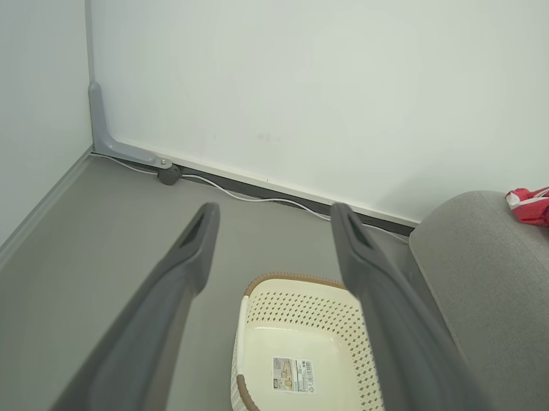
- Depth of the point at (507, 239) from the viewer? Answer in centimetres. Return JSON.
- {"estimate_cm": 49.6}
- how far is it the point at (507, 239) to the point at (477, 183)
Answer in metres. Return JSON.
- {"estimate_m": 0.315}
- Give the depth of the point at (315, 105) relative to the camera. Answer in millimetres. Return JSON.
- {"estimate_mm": 599}
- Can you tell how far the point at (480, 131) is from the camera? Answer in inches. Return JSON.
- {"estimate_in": 25.6}
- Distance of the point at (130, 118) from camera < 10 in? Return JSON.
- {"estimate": false}
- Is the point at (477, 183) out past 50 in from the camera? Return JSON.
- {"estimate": false}
